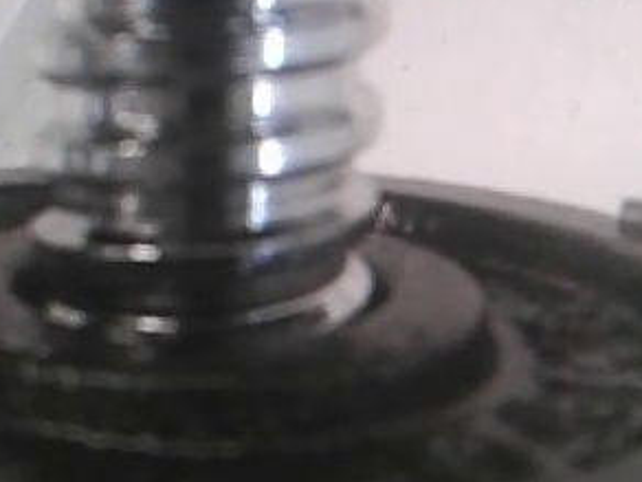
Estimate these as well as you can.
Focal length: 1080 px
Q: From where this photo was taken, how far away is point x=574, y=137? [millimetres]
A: 220
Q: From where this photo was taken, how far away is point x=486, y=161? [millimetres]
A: 215
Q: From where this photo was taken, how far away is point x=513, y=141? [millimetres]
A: 217
